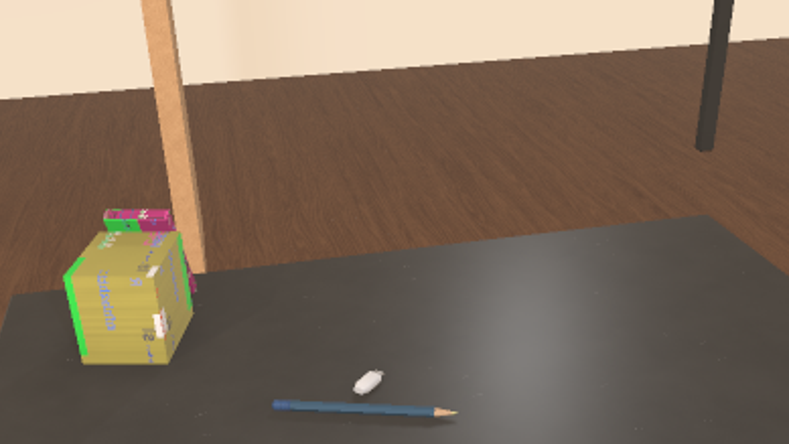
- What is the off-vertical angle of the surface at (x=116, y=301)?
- 0°.
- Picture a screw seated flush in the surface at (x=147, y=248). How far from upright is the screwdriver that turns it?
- 0°.
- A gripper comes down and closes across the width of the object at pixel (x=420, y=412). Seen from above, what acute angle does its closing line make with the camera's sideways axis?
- 82°.
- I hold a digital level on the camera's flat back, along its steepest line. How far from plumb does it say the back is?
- 23°.
